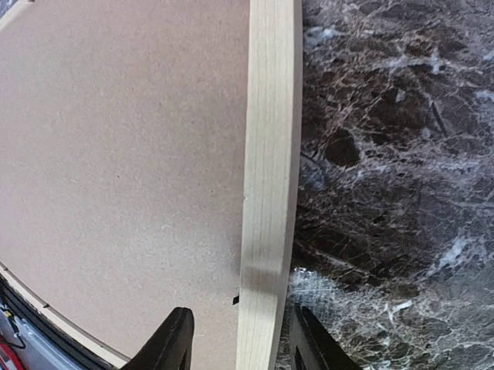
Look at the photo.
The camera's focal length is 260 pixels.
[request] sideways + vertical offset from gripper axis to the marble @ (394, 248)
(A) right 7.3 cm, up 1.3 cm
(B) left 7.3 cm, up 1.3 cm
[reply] A
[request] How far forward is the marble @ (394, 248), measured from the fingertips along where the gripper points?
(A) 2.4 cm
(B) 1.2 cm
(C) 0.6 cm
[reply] A
